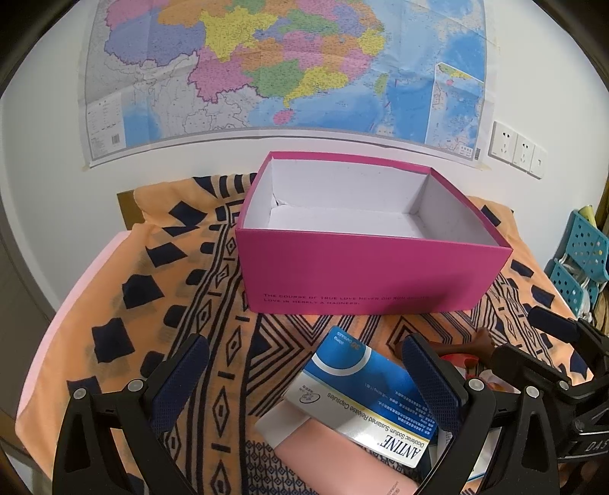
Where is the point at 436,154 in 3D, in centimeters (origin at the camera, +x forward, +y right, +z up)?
(38.3, 26.6, 23.2)

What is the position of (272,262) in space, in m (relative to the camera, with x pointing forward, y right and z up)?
(0.198, -0.028, 0.005)

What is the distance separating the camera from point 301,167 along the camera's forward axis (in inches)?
14.51

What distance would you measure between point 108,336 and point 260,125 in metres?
0.403

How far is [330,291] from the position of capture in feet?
0.726

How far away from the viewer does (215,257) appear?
1.040 ft

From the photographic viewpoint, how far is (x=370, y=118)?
350mm

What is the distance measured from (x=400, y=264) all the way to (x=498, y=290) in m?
0.242

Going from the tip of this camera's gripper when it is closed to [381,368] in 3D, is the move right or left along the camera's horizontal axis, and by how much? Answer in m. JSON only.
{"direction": "right", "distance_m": 0.051}

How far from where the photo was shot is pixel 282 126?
0.363 metres

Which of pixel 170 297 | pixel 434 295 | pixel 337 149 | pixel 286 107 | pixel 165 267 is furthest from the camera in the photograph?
pixel 337 149

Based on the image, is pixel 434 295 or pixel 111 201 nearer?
pixel 434 295

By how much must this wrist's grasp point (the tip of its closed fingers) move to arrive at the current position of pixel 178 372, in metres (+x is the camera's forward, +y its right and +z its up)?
(-0.058, -0.048, -0.005)

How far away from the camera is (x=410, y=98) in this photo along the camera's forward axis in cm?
31.5

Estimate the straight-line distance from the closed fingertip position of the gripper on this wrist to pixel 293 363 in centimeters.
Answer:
9.1

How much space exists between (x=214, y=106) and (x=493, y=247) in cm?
47.5

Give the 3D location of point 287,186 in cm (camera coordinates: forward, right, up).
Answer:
(39.2, -3.1, 14.3)

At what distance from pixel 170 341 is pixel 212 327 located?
0.162 feet

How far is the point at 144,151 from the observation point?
367 mm

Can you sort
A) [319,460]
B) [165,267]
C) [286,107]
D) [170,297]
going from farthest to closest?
[286,107]
[165,267]
[170,297]
[319,460]

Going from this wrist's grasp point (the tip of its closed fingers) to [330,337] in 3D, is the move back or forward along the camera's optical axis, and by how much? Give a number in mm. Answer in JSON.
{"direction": "forward", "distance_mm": 19}

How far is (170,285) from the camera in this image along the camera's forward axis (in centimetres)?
26.7

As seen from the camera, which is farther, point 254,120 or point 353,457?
point 254,120

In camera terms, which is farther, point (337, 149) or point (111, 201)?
point (111, 201)

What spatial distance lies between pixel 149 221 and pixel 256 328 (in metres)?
0.383

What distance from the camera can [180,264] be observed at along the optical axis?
0.302 meters

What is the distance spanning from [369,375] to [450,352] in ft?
0.396
